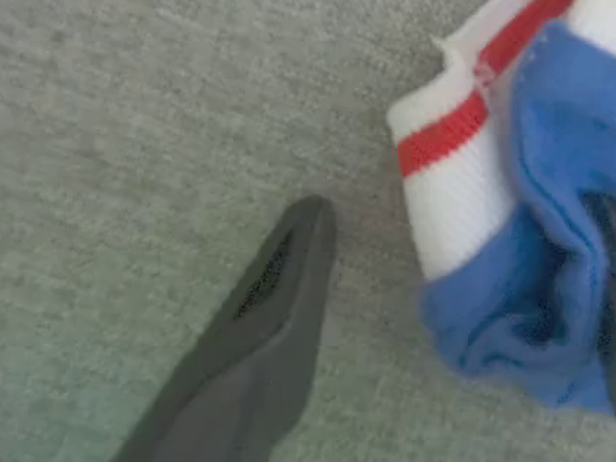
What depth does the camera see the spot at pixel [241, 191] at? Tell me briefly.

Estimated at 102 mm.

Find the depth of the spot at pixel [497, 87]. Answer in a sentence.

I'd say 94 mm.

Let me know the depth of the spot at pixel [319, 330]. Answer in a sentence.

I'd say 93 mm.

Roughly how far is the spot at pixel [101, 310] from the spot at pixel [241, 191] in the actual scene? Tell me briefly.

About 25 mm.

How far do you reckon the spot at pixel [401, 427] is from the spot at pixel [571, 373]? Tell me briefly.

roughly 26 mm

